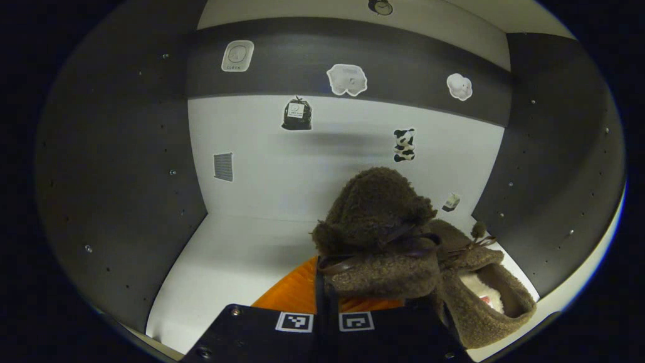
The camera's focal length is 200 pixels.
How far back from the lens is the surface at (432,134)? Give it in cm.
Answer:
23.0 centimeters.
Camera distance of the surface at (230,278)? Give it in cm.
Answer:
17.3 centimeters.
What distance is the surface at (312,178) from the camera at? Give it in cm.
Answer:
26.1 centimeters.
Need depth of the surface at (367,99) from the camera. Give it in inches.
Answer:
8.2 inches.
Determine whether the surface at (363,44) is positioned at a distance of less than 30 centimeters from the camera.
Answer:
Yes.
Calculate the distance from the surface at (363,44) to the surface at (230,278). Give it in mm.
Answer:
324 millimeters.
